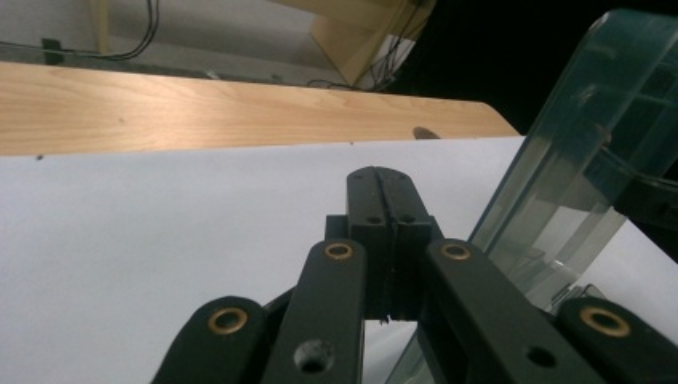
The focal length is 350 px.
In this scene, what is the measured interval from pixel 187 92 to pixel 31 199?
151 mm

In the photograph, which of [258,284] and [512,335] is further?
[258,284]

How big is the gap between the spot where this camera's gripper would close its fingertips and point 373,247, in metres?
0.030

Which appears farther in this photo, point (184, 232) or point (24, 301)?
point (184, 232)

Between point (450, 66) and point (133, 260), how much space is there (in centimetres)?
137.2

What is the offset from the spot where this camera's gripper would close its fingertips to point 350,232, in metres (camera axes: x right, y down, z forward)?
(-0.007, 0.008, -0.026)

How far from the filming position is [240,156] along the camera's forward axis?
226 mm

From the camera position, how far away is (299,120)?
320 mm

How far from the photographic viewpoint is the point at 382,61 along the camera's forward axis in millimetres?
1851

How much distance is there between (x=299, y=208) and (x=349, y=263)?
0.493 feet

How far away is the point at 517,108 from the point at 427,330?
121.3 cm

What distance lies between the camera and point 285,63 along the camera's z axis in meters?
1.793

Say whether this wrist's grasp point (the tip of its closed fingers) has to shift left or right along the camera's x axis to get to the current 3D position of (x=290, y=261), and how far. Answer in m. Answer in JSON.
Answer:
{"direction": "left", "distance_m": 0.037}

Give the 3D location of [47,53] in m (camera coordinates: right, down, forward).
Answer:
(-1.000, -0.476, 1.181)

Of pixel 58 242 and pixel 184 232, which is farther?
pixel 184 232

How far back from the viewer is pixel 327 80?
6.124 ft

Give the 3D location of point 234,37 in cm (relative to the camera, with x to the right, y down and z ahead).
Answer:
(-52.4, -77.5, 173.2)

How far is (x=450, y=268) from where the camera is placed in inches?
2.68

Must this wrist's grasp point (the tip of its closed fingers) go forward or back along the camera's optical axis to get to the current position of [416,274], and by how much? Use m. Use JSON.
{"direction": "back", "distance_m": 0.028}

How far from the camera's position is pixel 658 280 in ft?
1.254

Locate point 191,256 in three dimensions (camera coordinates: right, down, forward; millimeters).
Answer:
(-71, 31, 167)

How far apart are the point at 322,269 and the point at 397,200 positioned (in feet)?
0.114

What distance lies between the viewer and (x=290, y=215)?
0.697ft

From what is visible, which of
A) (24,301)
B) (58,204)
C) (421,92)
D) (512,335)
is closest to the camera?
(512,335)

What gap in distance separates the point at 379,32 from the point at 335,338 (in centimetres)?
186.4

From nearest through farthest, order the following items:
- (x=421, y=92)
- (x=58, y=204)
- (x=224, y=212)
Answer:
(x=58, y=204), (x=224, y=212), (x=421, y=92)

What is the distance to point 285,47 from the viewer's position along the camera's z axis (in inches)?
74.82
